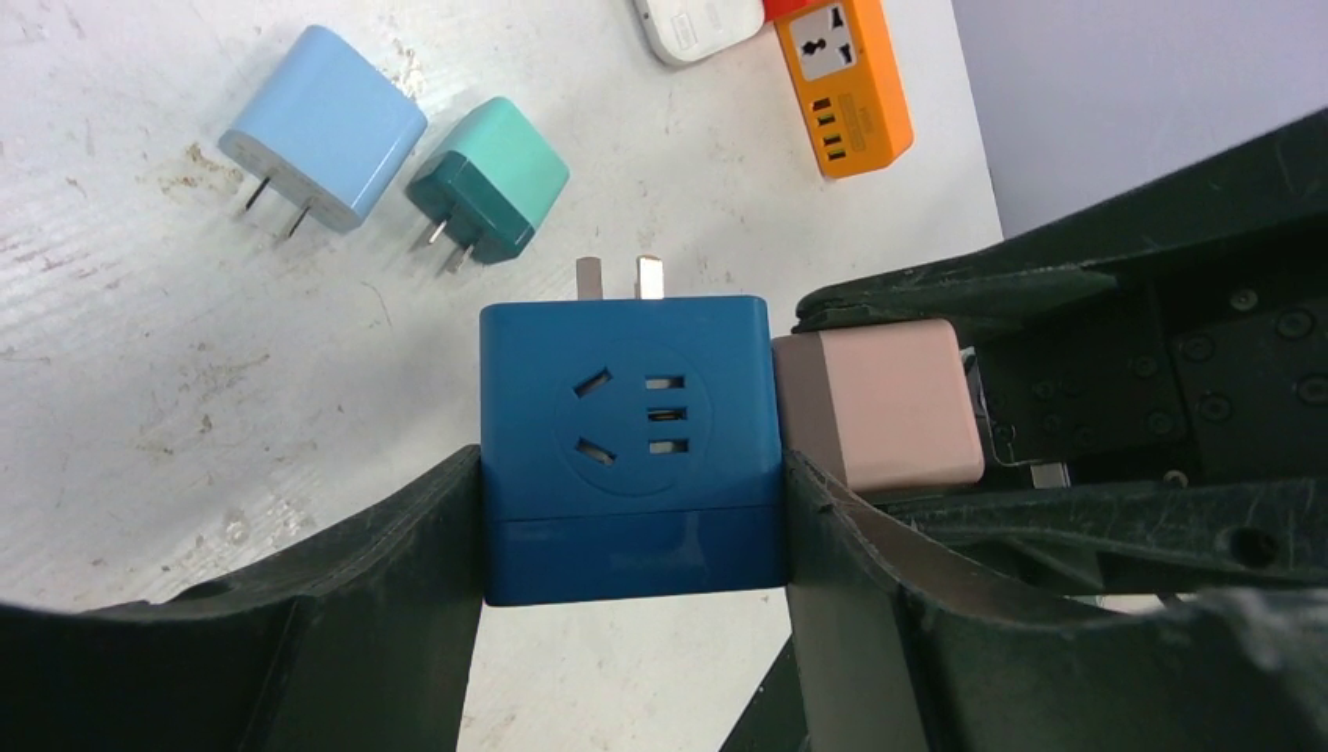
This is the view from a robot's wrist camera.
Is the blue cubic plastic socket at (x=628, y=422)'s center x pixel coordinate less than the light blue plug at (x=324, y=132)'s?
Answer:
no
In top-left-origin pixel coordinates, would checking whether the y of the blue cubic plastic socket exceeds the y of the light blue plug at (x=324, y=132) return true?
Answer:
yes
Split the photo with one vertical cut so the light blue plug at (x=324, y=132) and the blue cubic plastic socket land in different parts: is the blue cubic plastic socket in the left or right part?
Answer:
right
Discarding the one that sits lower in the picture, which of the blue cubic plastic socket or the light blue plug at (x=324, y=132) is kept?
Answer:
the light blue plug
